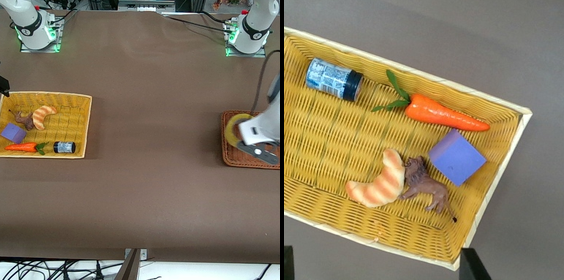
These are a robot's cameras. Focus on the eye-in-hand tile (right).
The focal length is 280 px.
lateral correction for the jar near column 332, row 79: left
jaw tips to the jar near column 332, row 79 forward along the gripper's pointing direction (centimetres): 27.9
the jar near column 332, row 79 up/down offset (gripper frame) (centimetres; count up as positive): 13.6
